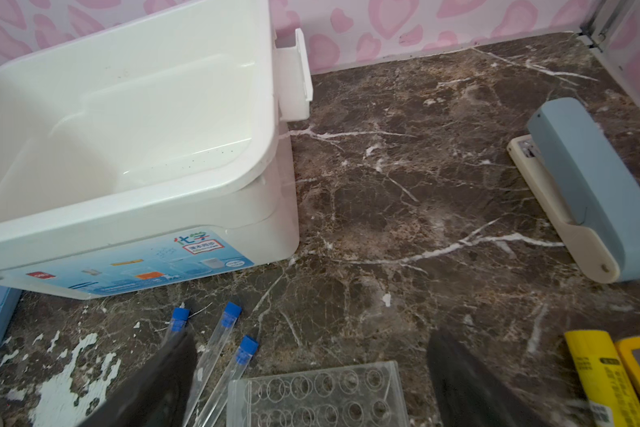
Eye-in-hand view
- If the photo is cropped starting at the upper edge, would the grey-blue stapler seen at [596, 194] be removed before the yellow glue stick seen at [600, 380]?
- yes
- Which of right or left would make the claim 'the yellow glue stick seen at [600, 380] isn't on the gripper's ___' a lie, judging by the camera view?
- right
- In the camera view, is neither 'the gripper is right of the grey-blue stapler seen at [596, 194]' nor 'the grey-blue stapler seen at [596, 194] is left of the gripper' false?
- no
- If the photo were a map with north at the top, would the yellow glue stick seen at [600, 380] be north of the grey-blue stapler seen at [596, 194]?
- no
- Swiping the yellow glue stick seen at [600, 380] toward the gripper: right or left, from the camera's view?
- left
